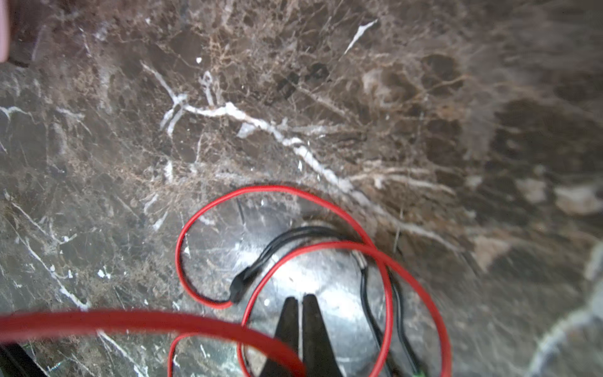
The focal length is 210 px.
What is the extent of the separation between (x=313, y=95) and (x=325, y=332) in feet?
0.33

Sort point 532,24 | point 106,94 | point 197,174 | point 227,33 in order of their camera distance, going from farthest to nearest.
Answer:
point 106,94 → point 197,174 → point 227,33 → point 532,24

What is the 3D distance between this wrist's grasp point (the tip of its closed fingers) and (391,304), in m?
0.05

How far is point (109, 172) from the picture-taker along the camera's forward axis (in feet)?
0.62

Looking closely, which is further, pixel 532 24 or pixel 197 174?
pixel 197 174

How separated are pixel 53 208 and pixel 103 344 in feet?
0.49

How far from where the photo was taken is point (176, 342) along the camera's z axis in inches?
7.14

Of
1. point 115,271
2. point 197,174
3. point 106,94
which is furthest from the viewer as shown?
point 115,271

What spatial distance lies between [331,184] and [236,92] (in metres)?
0.08

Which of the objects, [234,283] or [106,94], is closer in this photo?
[234,283]

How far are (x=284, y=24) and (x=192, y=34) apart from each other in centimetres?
6.6

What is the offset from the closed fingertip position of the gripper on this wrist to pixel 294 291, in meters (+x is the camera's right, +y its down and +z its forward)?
(-0.003, 0.011, 0.038)

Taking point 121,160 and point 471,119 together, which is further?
point 121,160

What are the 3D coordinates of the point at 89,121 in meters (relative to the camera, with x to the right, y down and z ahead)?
(-0.191, -0.055, 0.190)

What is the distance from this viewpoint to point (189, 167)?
153mm

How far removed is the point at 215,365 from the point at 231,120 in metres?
0.18

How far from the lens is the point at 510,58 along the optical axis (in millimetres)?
84

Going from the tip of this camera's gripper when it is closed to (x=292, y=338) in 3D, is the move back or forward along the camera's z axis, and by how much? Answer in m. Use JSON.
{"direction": "back", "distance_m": 0.025}

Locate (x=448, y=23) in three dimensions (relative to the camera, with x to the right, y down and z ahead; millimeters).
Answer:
(63, -65, 89)

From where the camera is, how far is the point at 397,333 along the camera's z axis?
4.43 inches

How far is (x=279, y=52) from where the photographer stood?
11.8cm

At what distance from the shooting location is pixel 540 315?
90mm

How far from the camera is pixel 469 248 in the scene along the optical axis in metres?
0.10

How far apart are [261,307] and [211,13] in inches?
7.09

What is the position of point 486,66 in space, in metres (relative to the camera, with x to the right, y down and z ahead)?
(0.076, -0.046, 0.087)

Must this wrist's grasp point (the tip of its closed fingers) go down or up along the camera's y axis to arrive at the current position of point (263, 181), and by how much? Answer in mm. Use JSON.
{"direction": "up", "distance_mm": 53}

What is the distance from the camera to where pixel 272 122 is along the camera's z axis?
4.90 inches
